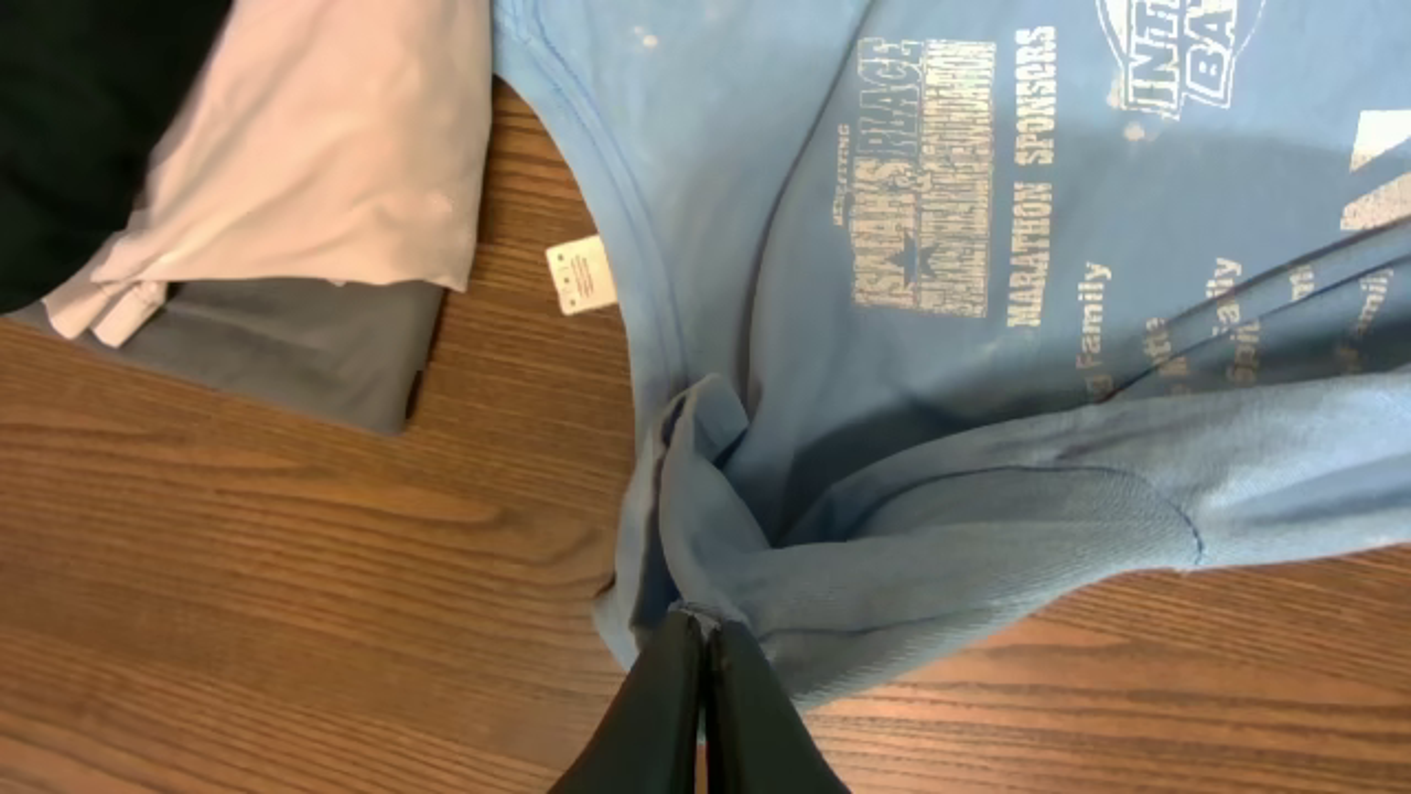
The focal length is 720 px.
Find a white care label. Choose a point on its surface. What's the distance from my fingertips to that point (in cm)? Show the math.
Where the fingertips would meet: at (701, 651), depth ≈ 9.5 cm
White care label: at (580, 272), depth ≈ 27.4 cm
Forward = object depth − fingertip depth = 27.4 − 9.5 = 17.9 cm
Right of the fingertips ≈ -4.8 cm
Down from the fingertips ≈ -8.2 cm
Straight-line distance = √(forward² + right² + down²) = √(17.9² + (-4.8)² + (-8.2)²) = 20.3 cm
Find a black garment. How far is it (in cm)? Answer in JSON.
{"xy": [100, 56], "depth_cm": 19.4}
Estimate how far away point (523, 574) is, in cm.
30.4
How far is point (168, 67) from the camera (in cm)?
20.6
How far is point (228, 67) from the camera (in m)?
0.216
